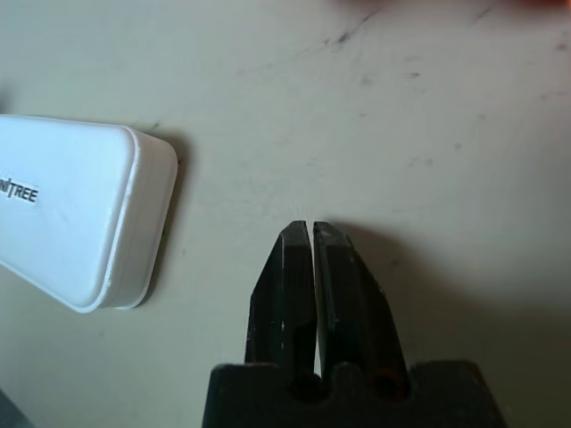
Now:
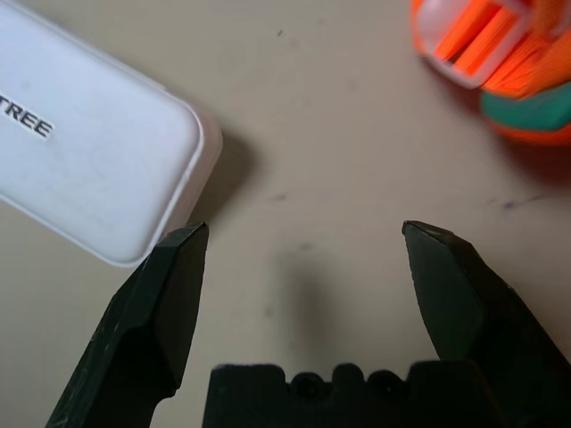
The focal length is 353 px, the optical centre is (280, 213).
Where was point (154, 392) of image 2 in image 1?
on the gripper
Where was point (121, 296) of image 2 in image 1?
on the gripper
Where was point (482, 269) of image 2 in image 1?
on the gripper
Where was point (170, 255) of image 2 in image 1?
on the gripper
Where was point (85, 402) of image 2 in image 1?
on the gripper
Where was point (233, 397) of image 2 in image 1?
on the gripper
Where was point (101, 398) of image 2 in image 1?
on the gripper
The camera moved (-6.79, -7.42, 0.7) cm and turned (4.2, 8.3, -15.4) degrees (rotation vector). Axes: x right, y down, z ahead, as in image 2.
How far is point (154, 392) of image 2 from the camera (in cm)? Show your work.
Same point in image 1: it moves with the camera, so can't triangulate
Depth by eye ≈ 8.5 cm
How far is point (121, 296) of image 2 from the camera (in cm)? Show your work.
Same point in image 1: it moves with the camera, so can't triangulate
Depth by eye ≈ 8.6 cm
